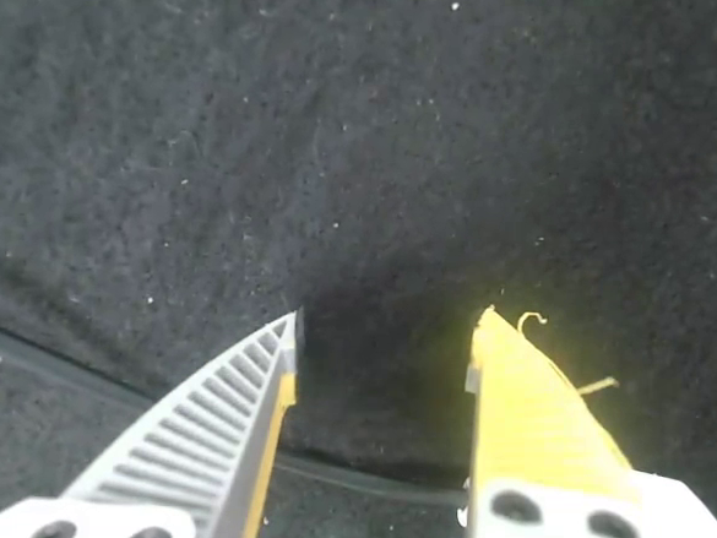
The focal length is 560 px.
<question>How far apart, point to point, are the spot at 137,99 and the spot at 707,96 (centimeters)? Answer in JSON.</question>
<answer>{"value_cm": 12.0}</answer>
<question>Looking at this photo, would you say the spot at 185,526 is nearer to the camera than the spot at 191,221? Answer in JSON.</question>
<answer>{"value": true}</answer>
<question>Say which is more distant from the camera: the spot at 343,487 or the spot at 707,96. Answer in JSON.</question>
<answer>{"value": "spot at 343,487"}</answer>
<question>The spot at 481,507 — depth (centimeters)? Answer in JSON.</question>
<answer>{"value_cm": 7.0}</answer>
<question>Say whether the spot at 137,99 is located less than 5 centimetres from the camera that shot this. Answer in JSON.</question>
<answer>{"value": false}</answer>
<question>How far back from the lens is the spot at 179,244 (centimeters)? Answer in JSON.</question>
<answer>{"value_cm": 12.2}</answer>
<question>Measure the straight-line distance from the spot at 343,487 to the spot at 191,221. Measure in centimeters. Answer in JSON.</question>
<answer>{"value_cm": 7.5}</answer>
